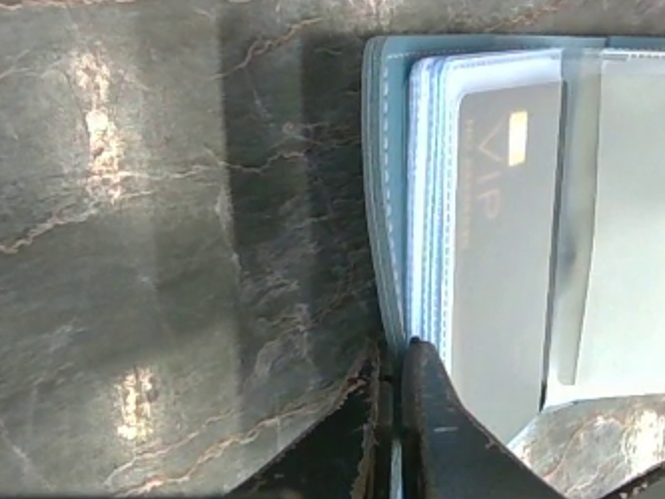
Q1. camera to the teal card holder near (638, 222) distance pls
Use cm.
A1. Roughly 19.3 cm.

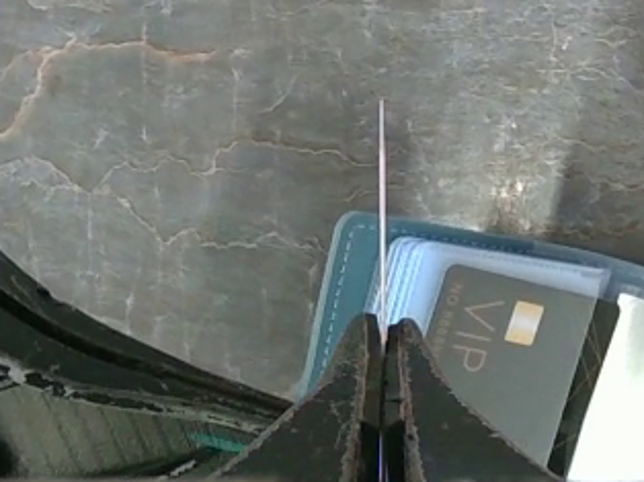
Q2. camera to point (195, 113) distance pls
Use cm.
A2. Roughly 29.2 cm.

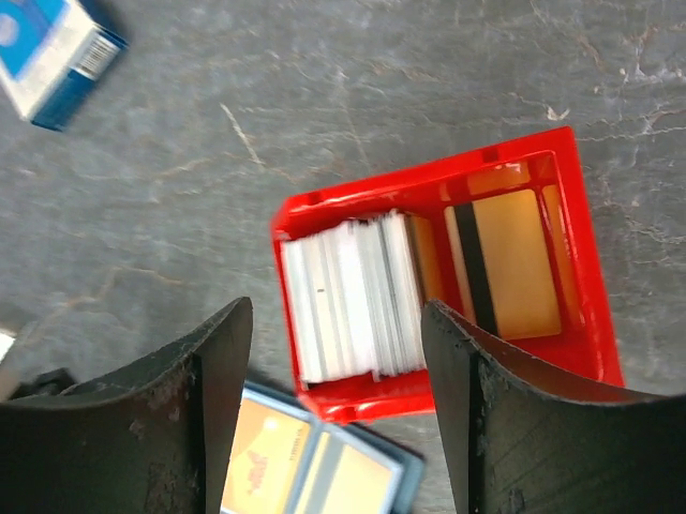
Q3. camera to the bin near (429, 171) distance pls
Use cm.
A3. Roughly 20.5 cm.

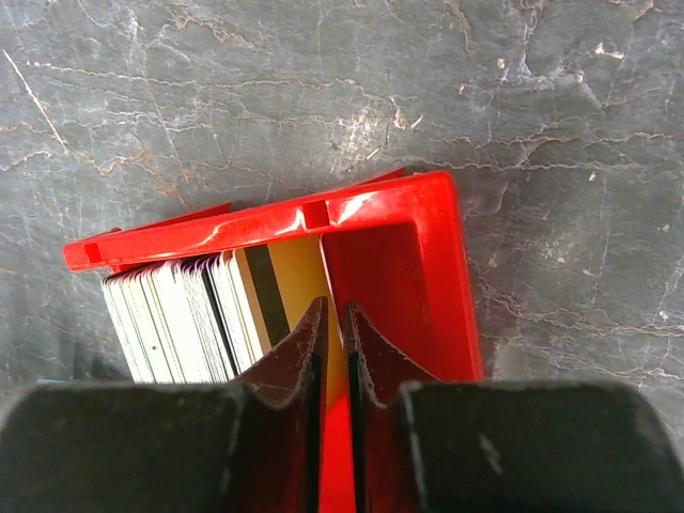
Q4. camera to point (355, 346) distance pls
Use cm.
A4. Roughly 9.9 cm.

